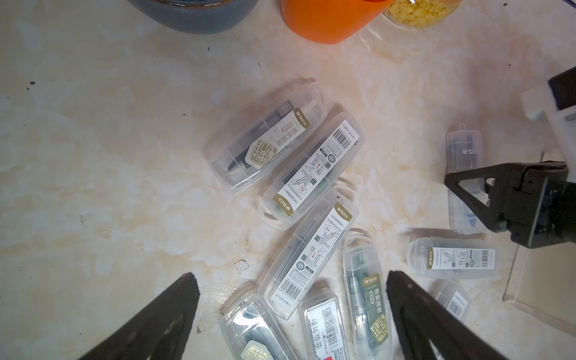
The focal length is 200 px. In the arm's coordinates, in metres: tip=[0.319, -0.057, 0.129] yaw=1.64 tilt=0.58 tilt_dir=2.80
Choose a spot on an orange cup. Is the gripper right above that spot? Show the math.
Orange cup: at (325, 21)
Spot straight below the gripper: (261, 232)
Gap right in the picture ≈ 0.050 m
Gap up in the picture ≈ 0.184 m
Picture right, in the arm's axes = (cos(yaw), sin(yaw)) = (cos(1.64), sin(1.64)) = (-0.069, 0.998)
Picture up, in the arm's axes = (-sin(yaw), cos(yaw)) = (-0.998, -0.069)
Move = gap right × picture right + gap up × picture up = 0.050 × (-0.069, 0.998) + 0.184 × (-0.998, -0.069) = (-0.187, 0.037) m
Goal = tip + move = (0.319, -0.057) + (-0.187, 0.037) = (0.132, -0.020) m
Distance to move = √((-0.187)² + 0.037²) = 0.191 m
Lined up (within 0.02 m)? 0.191 ≥ 0.02, so no
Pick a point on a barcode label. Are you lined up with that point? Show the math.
Barcode label: at (340, 136)
Spot straight below the gripper: (261, 232)
Gap right in the picture ≈ 0.080 m
Gap up in the picture ≈ 0.092 m
Picture right, in the arm's axes = (cos(yaw), sin(yaw)) = (cos(1.64), sin(1.64)) = (-0.069, 0.998)
Picture up, in the arm's axes = (-sin(yaw), cos(yaw)) = (-0.998, -0.069)
Move = gap right × picture right + gap up × picture up = 0.080 × (-0.069, 0.998) + 0.092 × (-0.998, -0.069) = (-0.097, 0.073) m
Goal = tip + move = (0.319, -0.057) + (-0.097, 0.073) = (0.222, 0.016) m
Distance to move = √((-0.097)² + 0.073²) = 0.121 m
Lined up (within 0.02 m)? 0.121 ≥ 0.02, so no
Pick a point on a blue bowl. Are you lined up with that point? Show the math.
Blue bowl: at (195, 16)
Spot straight below the gripper: (261, 232)
Gap right in the picture ≈ -0.056 m
Gap up in the picture ≈ 0.158 m
Picture right, in the arm's axes = (cos(yaw), sin(yaw)) = (cos(1.64), sin(1.64)) = (-0.069, 0.998)
Picture up, in the arm's axes = (-sin(yaw), cos(yaw)) = (-0.998, -0.069)
Move = gap right × picture right + gap up × picture up = -0.056 × (-0.069, 0.998) + 0.158 × (-0.998, -0.069) = (-0.154, -0.067) m
Goal = tip + move = (0.319, -0.057) + (-0.154, -0.067) = (0.165, -0.124) m
Distance to move = √((-0.154)² + (-0.067)²) = 0.168 m
Lined up (within 0.02 m)? 0.168 ≥ 0.02, so no
